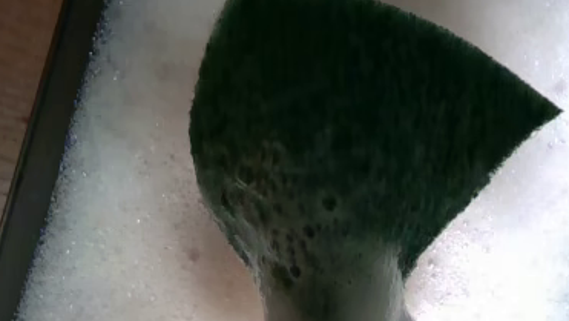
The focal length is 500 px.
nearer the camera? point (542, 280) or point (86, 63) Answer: Point (86, 63)
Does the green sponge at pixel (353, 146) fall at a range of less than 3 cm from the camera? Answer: No
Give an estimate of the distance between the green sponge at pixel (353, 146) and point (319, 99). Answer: 0.9 cm
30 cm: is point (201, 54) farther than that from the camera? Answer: No
